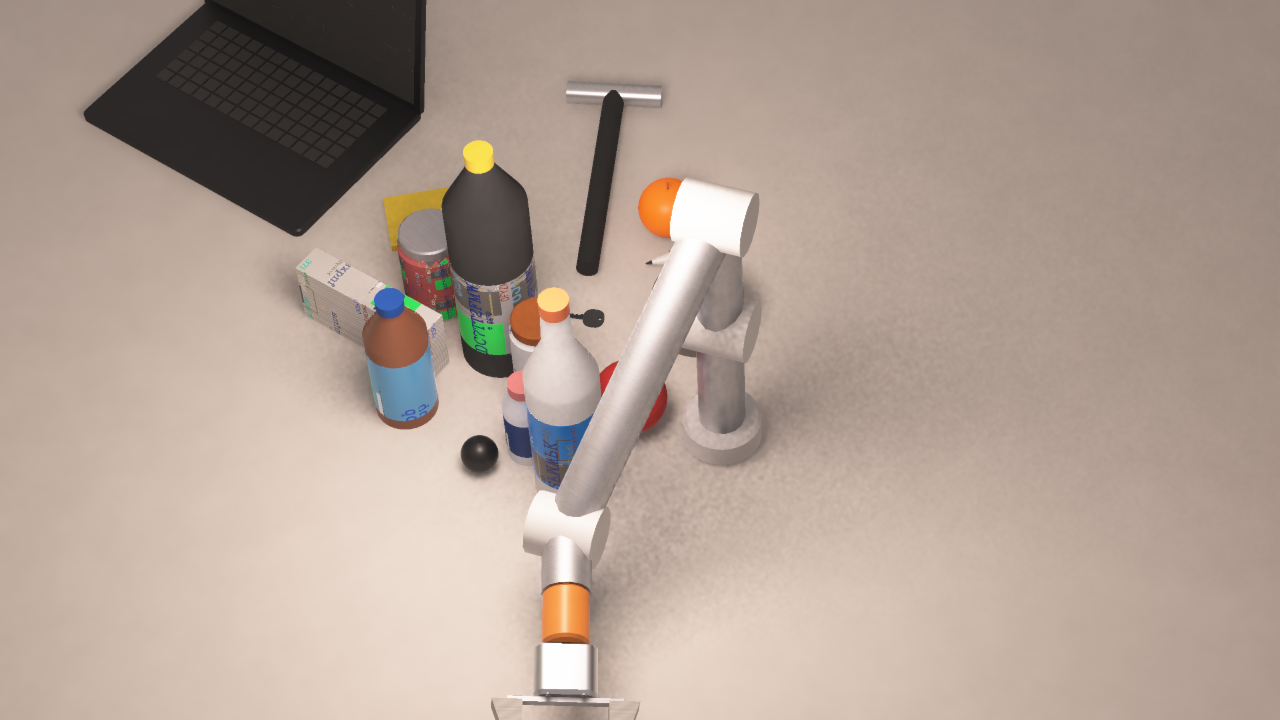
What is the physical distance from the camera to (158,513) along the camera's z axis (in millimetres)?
2787

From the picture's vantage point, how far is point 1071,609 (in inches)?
105.12

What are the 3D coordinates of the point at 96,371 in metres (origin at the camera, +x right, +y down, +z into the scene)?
(-0.589, 0.012, 2.906)

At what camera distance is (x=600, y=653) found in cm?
266.0

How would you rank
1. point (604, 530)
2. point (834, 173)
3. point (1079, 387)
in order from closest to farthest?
point (604, 530), point (1079, 387), point (834, 173)

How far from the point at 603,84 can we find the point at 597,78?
4.5 centimetres

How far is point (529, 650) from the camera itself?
104.96 inches

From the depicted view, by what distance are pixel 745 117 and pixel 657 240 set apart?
0.210 m

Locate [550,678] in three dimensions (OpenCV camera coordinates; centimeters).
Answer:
(-8.4, 29.9, 251.8)

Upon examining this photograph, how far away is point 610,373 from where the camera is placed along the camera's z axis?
2789 mm

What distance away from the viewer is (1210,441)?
2.790 metres

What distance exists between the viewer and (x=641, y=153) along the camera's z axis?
10.076 feet

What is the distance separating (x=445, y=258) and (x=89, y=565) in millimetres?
490

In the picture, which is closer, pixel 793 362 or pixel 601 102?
pixel 793 362

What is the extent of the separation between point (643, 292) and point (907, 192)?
12.88 inches

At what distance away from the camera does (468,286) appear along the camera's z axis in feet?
9.079

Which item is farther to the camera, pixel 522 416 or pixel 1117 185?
pixel 1117 185
